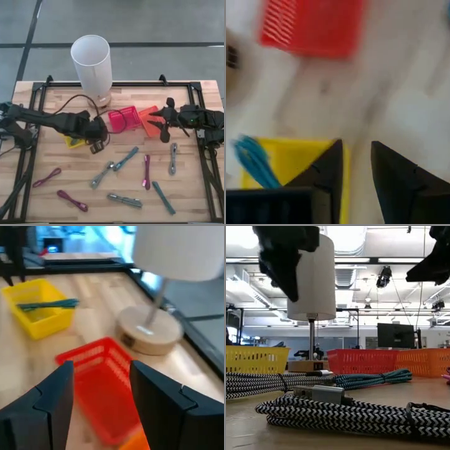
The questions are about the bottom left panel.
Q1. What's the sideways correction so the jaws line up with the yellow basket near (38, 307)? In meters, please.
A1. Seen from the wrist camera, the yellow basket near (38, 307) is offset from the fingertips by 0.121m to the left.

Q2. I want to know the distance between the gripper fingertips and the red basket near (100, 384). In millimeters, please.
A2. The distance separating the red basket near (100, 384) from the fingertips is 250mm.

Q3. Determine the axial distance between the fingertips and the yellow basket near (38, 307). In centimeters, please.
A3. In the gripper's forward direction, the gap from the tips to the yellow basket near (38, 307) measures 35.8cm.

